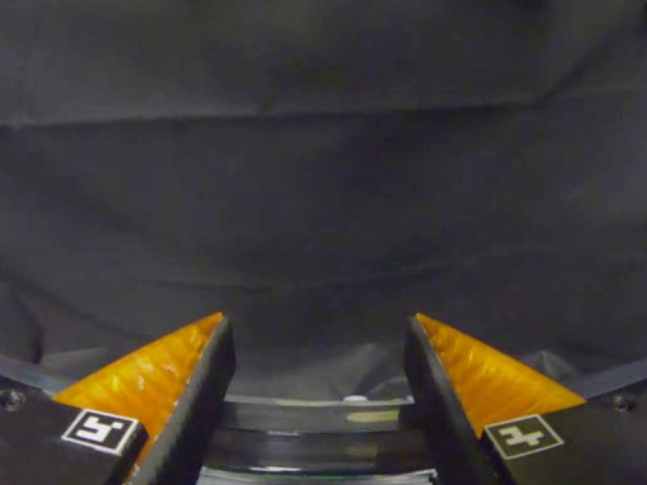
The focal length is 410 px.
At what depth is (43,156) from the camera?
384 mm

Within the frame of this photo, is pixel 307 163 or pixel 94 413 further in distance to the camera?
pixel 307 163

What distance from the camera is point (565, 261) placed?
0.611 meters

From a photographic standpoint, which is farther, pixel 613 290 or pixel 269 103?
pixel 613 290

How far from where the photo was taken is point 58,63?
30.1 cm

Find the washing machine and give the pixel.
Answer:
(320,478)

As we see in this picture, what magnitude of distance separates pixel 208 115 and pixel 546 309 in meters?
0.722

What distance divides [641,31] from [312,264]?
1.822ft

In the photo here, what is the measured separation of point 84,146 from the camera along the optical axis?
1.244 feet

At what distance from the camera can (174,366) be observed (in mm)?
120

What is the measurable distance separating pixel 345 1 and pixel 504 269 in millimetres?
503

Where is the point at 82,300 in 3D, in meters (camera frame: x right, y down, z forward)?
(-0.411, 0.137, 0.613)

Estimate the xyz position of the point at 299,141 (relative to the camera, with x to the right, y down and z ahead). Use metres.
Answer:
(-0.024, -0.116, 0.397)

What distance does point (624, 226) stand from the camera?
0.564 m

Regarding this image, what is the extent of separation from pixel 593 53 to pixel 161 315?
75.2 cm

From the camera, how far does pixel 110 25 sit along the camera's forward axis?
0.922ft

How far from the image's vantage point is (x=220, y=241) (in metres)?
0.503

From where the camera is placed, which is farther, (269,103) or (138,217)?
(138,217)
